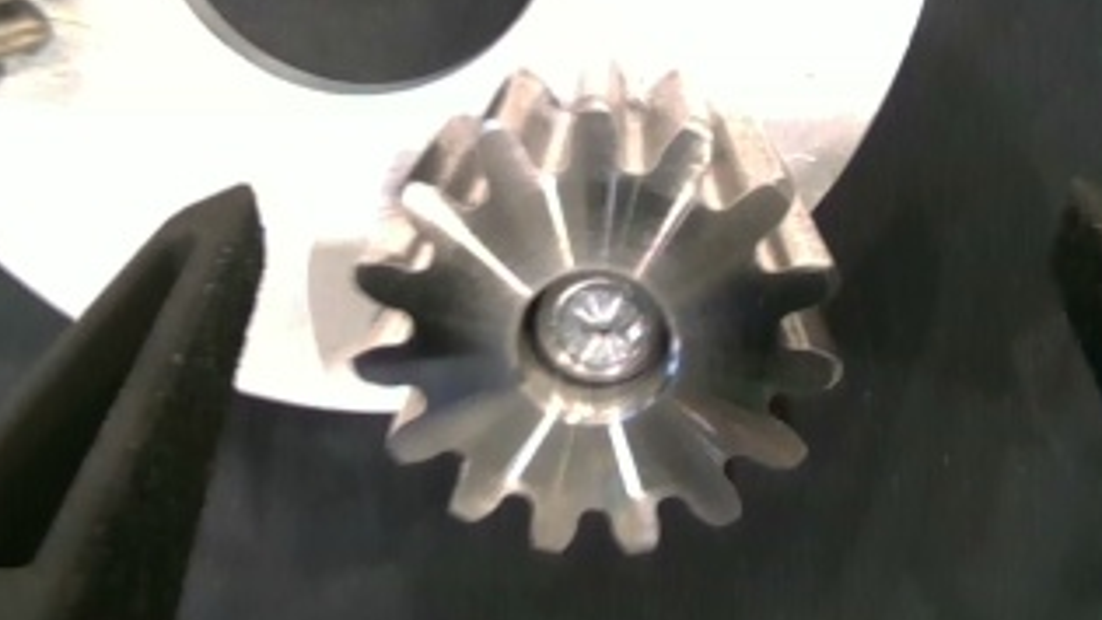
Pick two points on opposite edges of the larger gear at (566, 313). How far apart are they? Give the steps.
Actual span ≈ 4.3 cm
Opposite edges: (390, 313), (816, 313)
Span in pixels = 816 - 390 = 426 px
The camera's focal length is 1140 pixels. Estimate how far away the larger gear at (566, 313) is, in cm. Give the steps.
Distance = focal length * actual span / span in pixels = 1140 * 4.3 / 426 = 11.5 cm
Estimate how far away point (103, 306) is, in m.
0.102
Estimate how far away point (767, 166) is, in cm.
11.1
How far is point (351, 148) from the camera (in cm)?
14.6
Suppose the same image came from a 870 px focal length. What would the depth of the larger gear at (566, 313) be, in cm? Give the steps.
Distance = focal length * actual span / span in pixels = 870 * 4.3 / 426 = 8.8 cm
